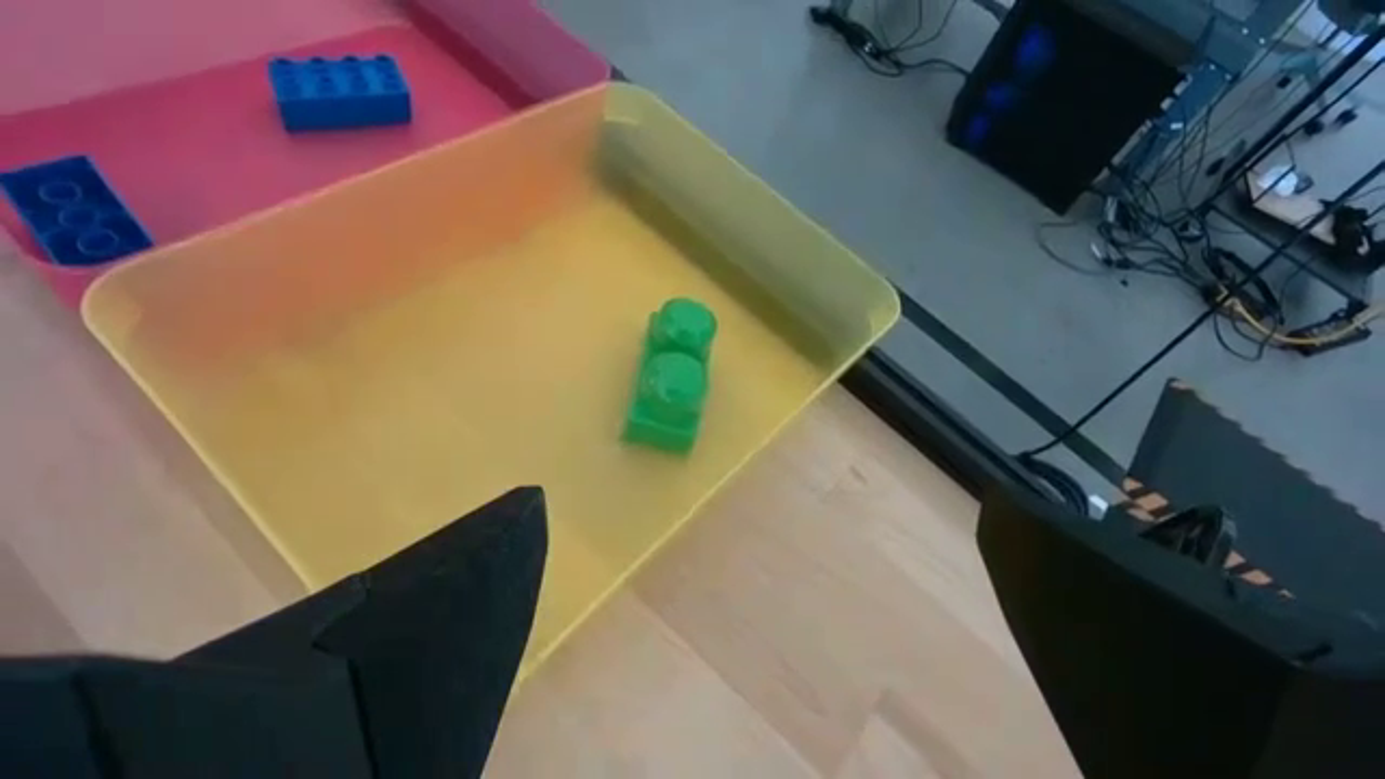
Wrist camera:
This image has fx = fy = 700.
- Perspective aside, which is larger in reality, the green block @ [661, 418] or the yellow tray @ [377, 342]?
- The yellow tray.
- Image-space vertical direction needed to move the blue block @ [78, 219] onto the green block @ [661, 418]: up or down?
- Down.
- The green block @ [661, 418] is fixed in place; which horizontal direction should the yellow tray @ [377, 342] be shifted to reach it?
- Right.
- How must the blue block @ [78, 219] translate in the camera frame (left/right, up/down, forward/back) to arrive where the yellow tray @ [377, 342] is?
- Right 0.105m, down 0.047m and forward 0.030m.
